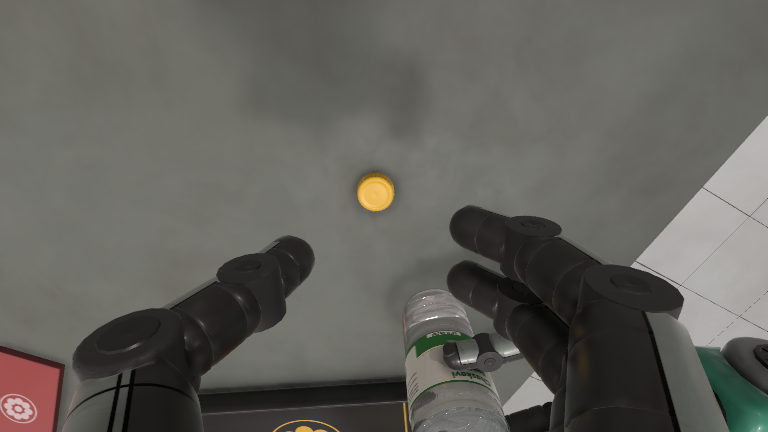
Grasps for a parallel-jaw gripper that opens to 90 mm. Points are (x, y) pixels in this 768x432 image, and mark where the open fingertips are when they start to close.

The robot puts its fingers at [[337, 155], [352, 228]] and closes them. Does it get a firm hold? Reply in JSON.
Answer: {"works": false, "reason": "misses"}

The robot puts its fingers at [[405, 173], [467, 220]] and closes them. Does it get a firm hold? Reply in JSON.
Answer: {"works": false, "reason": "misses"}

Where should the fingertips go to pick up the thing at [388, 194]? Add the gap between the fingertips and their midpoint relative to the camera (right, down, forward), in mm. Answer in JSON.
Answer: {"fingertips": [[346, 188], [405, 192]], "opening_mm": 51, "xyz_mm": [-7, -22, 284]}

